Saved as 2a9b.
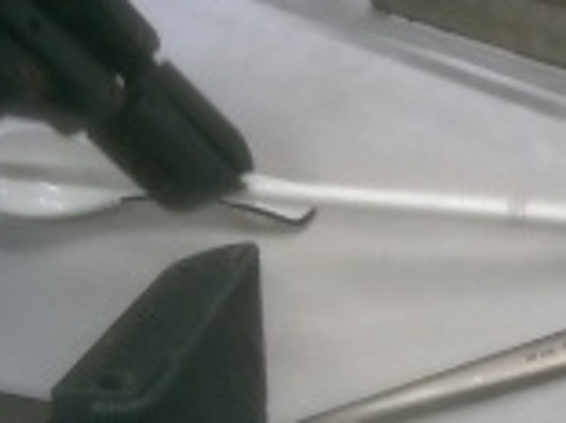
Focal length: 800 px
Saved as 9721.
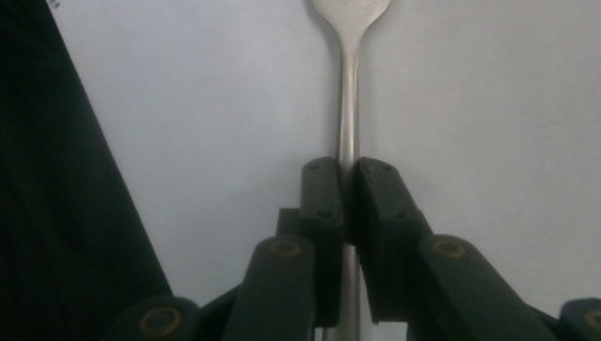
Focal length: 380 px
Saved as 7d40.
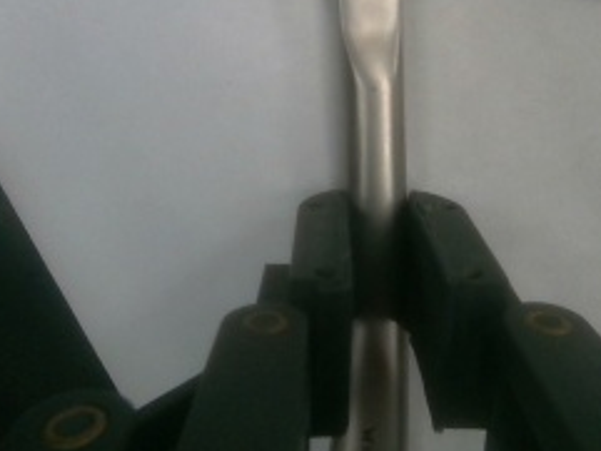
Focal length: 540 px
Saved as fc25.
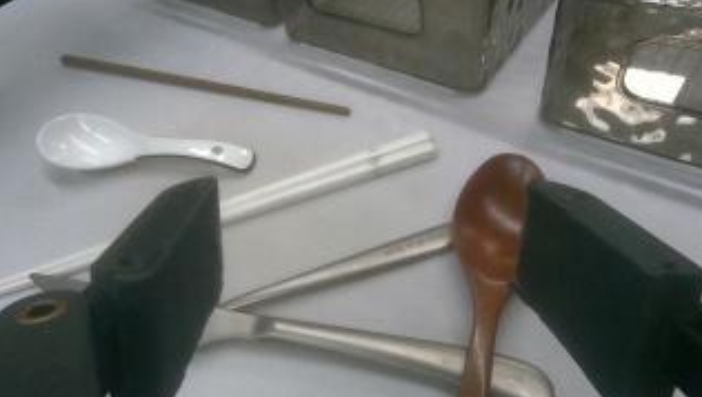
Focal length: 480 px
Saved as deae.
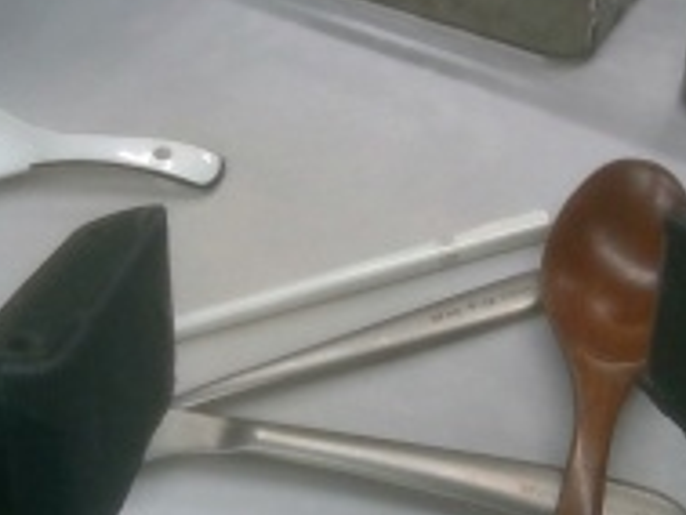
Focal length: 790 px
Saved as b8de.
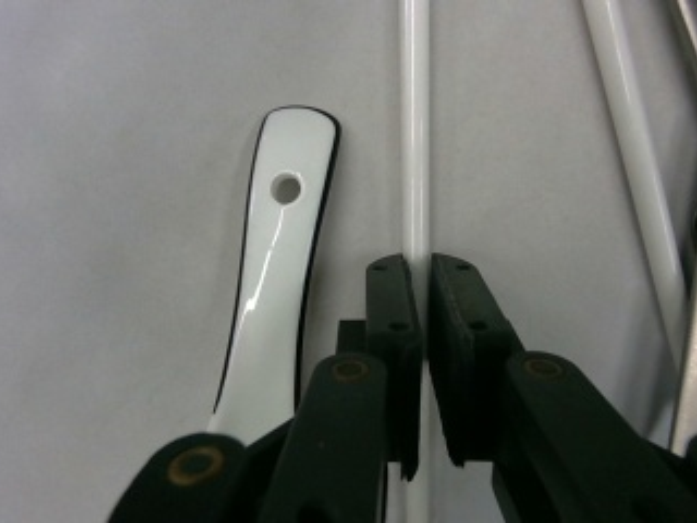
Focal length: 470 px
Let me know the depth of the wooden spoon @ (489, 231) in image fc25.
I'd estimate 206 mm.
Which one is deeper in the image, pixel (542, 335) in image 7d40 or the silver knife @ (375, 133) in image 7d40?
The silver knife @ (375, 133) in image 7d40 lies farther out.
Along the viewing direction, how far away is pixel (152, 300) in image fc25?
66 mm from the camera.
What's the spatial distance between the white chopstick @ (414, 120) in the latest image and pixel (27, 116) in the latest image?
The distance is about 89 mm.
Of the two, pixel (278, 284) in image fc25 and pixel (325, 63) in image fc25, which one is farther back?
Pixel (325, 63) in image fc25 is more distant.
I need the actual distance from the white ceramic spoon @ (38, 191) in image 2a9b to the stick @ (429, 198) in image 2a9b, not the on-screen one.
Roughly 146 mm.
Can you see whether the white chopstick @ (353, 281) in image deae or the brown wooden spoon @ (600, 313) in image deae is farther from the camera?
I'd go with the white chopstick.
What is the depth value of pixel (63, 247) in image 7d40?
113 mm from the camera.
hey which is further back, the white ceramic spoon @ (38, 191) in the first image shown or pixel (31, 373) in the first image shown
The white ceramic spoon @ (38, 191) in the first image shown sits farther back.
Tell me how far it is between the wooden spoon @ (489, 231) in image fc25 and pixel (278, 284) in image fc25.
roughly 94 mm
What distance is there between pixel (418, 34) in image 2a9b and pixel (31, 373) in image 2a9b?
Roughly 197 mm.
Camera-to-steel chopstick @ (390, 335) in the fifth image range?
Looks like 223 mm.
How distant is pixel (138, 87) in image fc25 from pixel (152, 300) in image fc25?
It's about 309 mm.
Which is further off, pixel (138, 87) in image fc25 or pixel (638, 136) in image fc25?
My answer is pixel (138, 87) in image fc25.
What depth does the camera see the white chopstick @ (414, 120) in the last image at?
Estimated at 106 mm.
